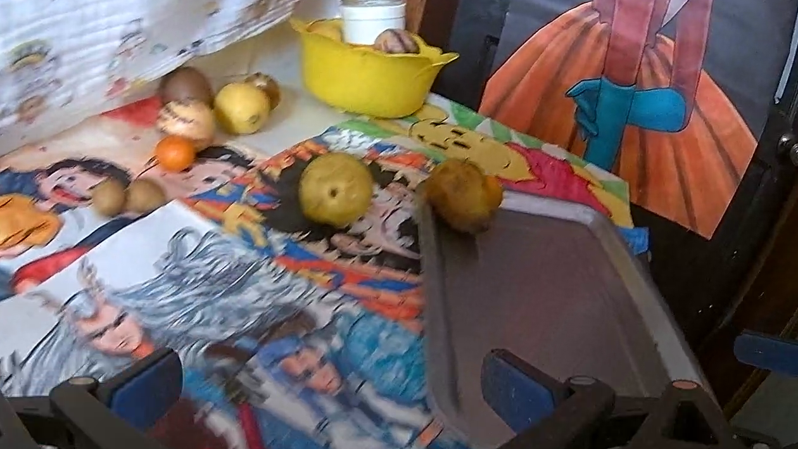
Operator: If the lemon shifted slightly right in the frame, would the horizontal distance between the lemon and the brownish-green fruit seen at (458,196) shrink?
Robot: Yes.
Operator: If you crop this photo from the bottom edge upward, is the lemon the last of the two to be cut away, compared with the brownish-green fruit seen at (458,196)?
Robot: Yes.
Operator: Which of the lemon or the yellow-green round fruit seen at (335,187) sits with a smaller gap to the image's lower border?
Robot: The yellow-green round fruit.
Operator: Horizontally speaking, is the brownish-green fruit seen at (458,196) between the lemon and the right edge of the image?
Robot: Yes.
